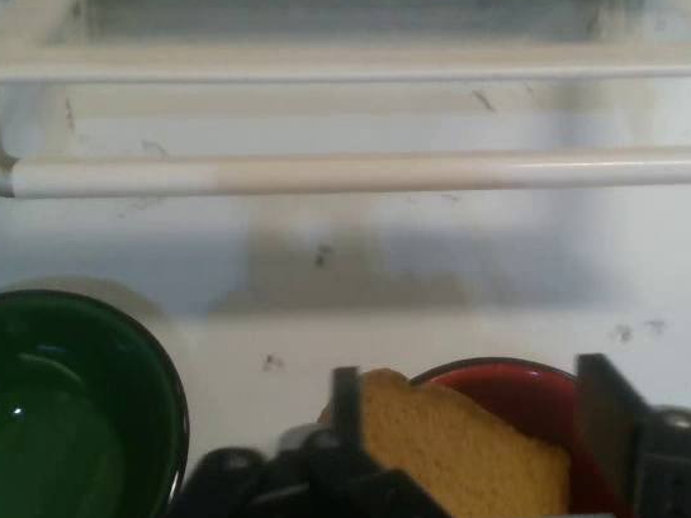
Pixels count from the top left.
(1) please estimate depth for the door handle at 367,174
Solution: 0.342 meters
(2) Could you estimate how far the surface at 250,191 is from the camera?
Solution: 0.342 meters
(3) In three-dimensional space, how far apart are the surface at 128,207 and the door handle at 367,174?
Solution: 0.188 meters
(4) Check whether the distance from the camera to the surface at 406,364 is below 0.3 meters. Answer yes or no.
Solution: No
(5) How far is the surface at 114,395 from me, looking through this camera?
Solution: 0.383 meters
(6) What is the distance between the camera and the surface at 128,207?
Solution: 0.466 meters
